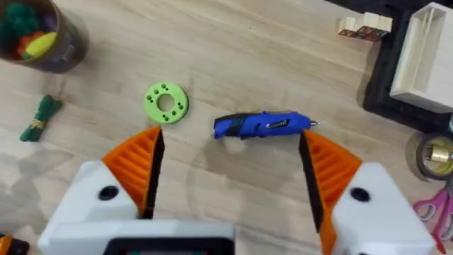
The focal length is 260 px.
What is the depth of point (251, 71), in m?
0.571
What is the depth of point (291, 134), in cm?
56.8
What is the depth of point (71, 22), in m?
0.555
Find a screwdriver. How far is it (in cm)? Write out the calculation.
Pixel: (263, 125)
Edges: (214, 128), (313, 120)
Apparent span = √((313 − 214)² + (128 − 120)²) = 99 px
Physical span ≈ 20.5 cm
Distance = focal length × physical span / apparent span = 260 × 20.5 / 99 = 53.8 cm
